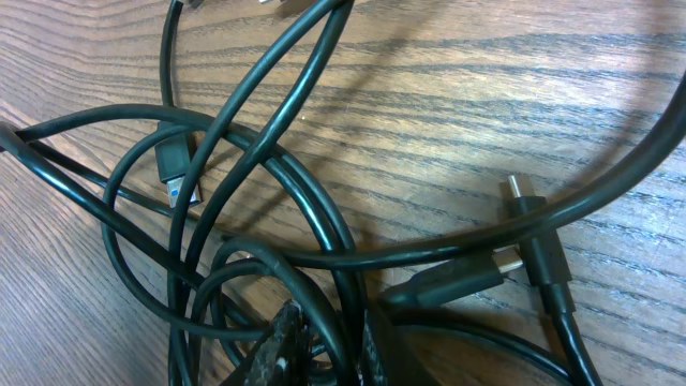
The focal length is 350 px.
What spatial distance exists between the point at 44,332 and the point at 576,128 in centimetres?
26.5

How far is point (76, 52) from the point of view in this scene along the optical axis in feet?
0.73

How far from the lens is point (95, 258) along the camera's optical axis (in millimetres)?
181

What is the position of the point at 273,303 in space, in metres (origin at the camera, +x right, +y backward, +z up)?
(-0.025, -0.129, -0.042)

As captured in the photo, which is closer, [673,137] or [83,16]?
[673,137]

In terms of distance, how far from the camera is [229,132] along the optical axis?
11.5 cm

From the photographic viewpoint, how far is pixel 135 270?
0.17 metres

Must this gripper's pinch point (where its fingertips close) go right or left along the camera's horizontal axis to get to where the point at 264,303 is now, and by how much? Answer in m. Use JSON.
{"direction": "left", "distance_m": 0.028}

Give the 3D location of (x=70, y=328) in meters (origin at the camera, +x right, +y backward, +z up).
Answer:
(-0.142, -0.181, -0.072)

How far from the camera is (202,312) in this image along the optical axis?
0.414ft

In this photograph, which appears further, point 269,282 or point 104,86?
point 104,86

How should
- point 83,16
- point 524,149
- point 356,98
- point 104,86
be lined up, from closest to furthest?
point 524,149 → point 356,98 → point 104,86 → point 83,16

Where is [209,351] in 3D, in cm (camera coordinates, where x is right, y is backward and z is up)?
(-5.2, -13.7, -6.4)

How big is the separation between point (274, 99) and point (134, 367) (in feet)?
0.44

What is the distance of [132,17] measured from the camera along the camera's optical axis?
0.20 meters

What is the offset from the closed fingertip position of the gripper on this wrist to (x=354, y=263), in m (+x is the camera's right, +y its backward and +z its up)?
(0.004, -0.001, 0.015)

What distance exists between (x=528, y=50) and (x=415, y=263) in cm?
7.2

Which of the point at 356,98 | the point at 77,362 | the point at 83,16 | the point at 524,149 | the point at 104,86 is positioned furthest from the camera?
the point at 83,16

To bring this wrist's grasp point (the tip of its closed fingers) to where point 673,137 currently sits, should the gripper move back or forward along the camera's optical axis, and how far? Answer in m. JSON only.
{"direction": "back", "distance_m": 0.017}

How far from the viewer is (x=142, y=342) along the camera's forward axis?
156mm

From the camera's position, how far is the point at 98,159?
0.19m

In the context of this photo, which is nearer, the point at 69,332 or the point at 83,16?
the point at 69,332

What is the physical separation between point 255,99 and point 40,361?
0.19 m

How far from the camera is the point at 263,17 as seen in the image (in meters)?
0.15

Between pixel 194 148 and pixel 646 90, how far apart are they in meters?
0.16

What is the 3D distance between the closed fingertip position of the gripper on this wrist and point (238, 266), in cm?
3.9

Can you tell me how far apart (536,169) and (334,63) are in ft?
0.26
